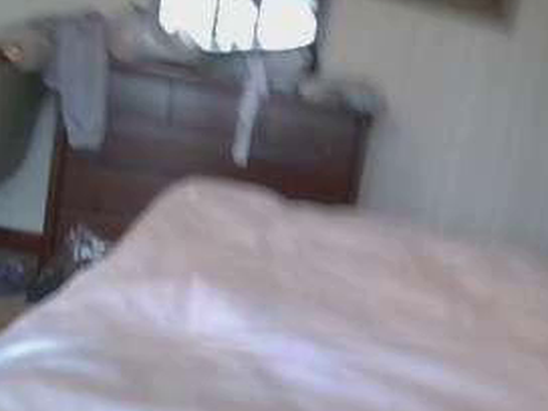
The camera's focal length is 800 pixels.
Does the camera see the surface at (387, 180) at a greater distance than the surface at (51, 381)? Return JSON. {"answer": true}
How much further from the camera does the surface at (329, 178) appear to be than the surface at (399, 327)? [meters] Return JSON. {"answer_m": 2.4}
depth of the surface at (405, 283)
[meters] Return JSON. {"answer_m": 1.1}
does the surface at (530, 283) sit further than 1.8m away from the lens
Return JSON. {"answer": false}
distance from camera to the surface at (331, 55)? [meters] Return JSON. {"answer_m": 3.6}
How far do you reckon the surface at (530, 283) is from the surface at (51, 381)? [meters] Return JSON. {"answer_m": 1.0}
